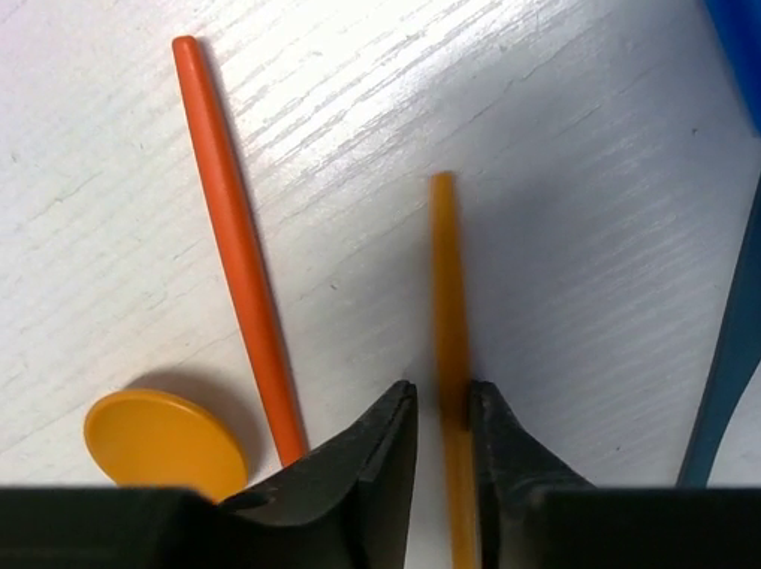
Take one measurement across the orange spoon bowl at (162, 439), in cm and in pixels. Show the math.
Actual size ≈ 3.9 cm
Edge pixels: (82, 428), (244, 455)
Size in the image = sqrt((244 - 82)^2 + (455 - 428)^2) = 164 px
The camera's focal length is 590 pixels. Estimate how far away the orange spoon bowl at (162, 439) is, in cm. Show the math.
Distance = focal length * actual size / size in the image = 590 * 3.9 / 164 = 14.0 cm
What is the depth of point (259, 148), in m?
0.127
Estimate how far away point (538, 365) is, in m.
0.148
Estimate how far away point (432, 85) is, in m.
0.122
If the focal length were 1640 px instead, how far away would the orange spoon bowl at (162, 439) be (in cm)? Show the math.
Distance = focal length * actual size / size in the image = 1640 * 3.9 / 164 = 39.0 cm
